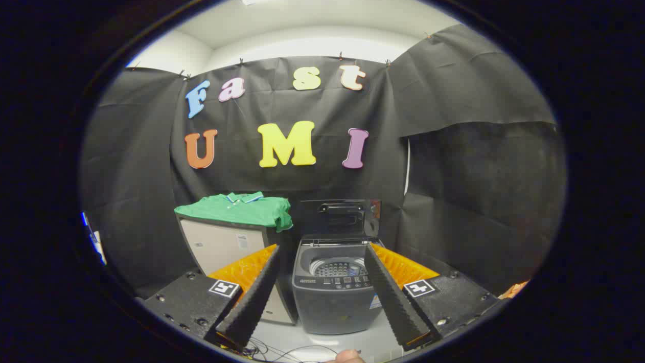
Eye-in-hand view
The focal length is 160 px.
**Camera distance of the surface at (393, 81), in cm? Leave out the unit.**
82.6

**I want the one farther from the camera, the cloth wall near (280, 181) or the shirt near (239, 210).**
cloth wall

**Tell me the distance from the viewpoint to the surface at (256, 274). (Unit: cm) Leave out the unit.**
8.7

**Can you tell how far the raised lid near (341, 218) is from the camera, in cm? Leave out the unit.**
73.5

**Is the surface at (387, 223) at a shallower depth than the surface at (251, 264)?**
no

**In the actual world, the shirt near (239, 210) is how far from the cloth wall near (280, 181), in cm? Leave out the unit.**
55.2

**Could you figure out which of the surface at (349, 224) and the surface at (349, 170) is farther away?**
surface at (349, 170)

